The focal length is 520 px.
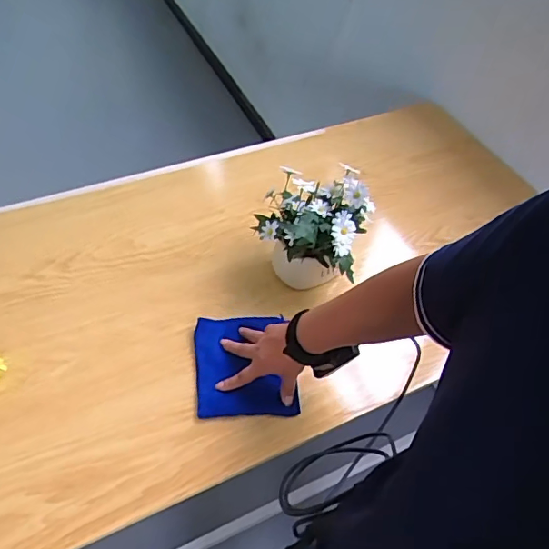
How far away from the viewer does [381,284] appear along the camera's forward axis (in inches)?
21.54

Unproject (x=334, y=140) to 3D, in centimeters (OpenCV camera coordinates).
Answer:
(12.4, -27.5, 106.7)

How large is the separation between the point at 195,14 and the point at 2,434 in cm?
189.0

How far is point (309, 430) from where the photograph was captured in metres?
0.70

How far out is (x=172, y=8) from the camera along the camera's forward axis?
2402 mm

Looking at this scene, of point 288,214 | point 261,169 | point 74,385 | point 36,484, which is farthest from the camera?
point 261,169

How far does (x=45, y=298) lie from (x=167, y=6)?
2.08 meters

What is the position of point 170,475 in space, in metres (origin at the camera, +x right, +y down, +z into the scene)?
(-0.131, 0.253, 0.656)

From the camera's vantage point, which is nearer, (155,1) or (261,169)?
(261,169)

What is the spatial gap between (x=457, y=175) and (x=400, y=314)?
0.60 metres

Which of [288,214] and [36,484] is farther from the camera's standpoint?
[288,214]

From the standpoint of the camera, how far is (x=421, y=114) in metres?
1.16

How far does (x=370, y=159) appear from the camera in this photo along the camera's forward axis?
3.371ft

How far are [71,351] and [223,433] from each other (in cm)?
25.2

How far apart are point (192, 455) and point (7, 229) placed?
505 millimetres

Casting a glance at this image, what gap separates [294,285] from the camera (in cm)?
84.5

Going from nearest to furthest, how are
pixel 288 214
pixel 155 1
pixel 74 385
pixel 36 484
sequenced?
1. pixel 36 484
2. pixel 74 385
3. pixel 288 214
4. pixel 155 1

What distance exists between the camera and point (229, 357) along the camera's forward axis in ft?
2.44

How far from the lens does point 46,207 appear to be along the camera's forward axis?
90.9 centimetres

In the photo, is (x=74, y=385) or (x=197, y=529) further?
(x=197, y=529)

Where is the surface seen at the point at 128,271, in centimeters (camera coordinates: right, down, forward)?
(-23.6, -0.5, 84.1)

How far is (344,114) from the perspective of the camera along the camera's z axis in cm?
254.2

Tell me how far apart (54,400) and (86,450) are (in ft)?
0.29
